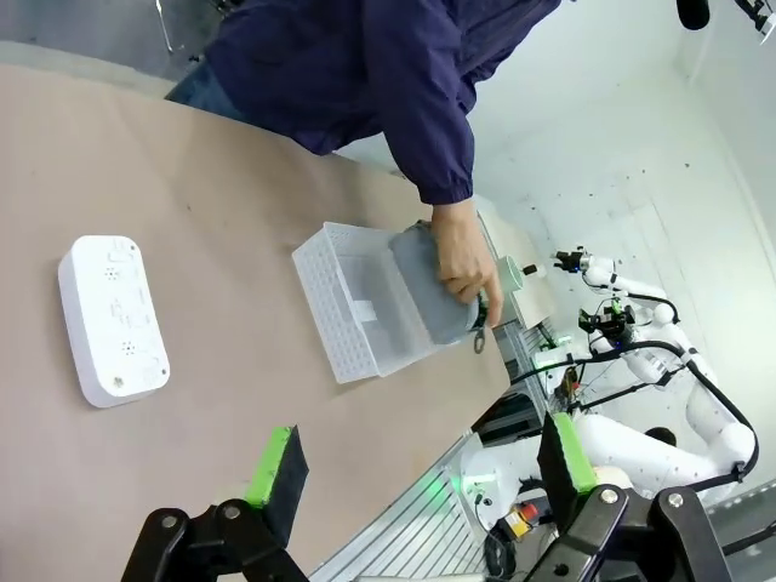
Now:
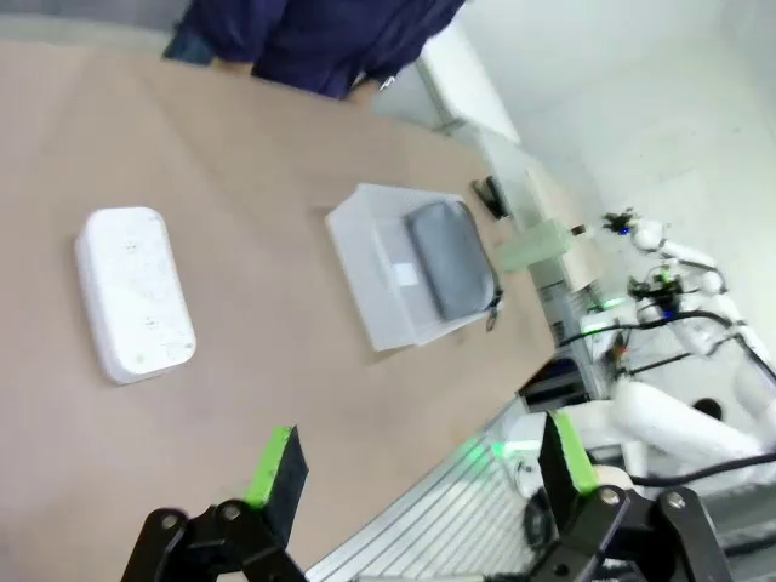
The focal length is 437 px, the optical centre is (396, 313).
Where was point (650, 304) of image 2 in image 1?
[602, 336]
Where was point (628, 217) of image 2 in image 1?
[579, 255]
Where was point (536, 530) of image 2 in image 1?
[497, 562]
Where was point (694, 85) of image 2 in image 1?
[645, 125]
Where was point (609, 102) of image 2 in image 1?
[561, 144]
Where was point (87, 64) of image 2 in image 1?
[71, 91]
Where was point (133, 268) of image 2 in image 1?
[114, 294]
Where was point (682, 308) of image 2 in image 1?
[634, 338]
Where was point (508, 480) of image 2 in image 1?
[468, 513]
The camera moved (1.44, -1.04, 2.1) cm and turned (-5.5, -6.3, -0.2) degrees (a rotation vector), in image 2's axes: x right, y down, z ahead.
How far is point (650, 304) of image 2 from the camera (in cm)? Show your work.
Match in image 1: (602, 336)
Lens distortion: too large to triangulate
Depth by eye ≈ 103.0 cm
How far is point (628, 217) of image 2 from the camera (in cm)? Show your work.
Match in image 1: (579, 255)
Lens distortion: too large to triangulate
Depth by eye ≈ 207.5 cm
